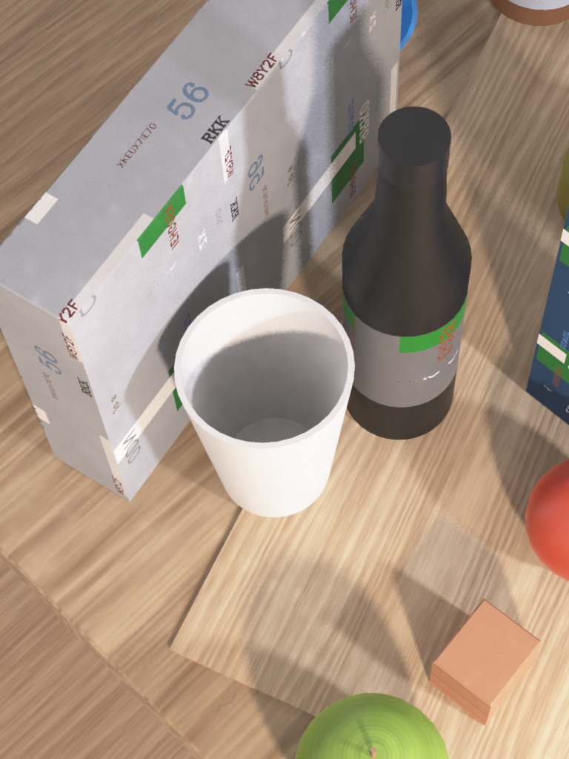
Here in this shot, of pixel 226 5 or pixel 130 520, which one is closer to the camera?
pixel 226 5

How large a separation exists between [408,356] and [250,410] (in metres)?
0.11

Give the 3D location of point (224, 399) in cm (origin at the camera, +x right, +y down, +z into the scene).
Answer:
(-3.1, 1.0, 77.8)

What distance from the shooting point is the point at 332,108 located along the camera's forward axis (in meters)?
0.78

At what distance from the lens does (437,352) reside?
2.399 ft

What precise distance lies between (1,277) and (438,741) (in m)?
0.28

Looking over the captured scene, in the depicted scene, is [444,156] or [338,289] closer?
[444,156]

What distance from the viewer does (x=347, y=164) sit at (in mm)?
843

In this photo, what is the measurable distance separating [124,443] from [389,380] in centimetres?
13.5

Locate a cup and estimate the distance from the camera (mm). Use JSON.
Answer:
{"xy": [267, 395], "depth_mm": 796}

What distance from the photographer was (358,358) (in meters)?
0.75

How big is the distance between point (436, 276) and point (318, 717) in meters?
0.21

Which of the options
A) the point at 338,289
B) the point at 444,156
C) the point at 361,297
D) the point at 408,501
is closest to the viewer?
the point at 444,156

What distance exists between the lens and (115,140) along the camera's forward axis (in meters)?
0.67

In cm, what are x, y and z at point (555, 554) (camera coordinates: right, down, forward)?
(13.1, 8.5, 73.5)

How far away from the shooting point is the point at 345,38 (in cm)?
74.5

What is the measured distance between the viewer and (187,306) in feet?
2.41

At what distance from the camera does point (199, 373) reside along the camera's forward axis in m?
0.74
